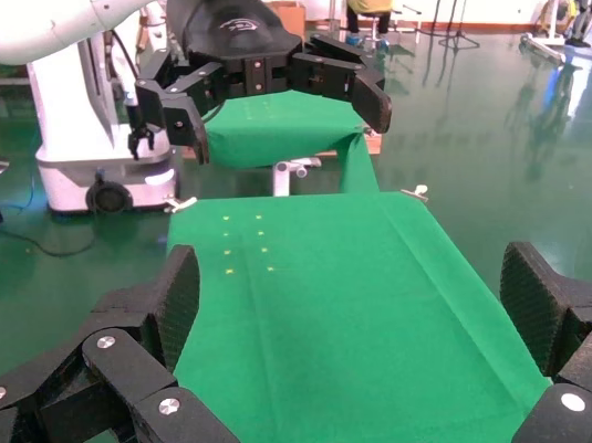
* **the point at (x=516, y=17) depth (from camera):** 494.1 cm
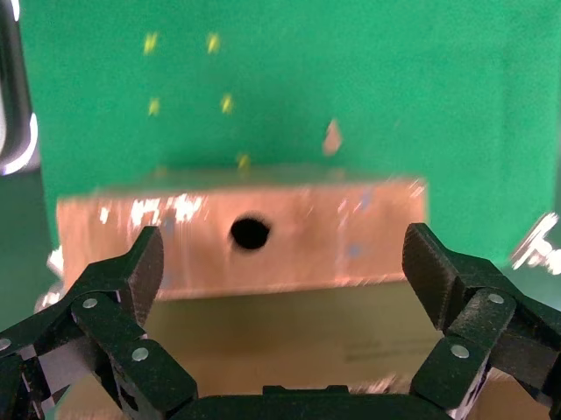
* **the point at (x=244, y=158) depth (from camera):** 38.5 cm
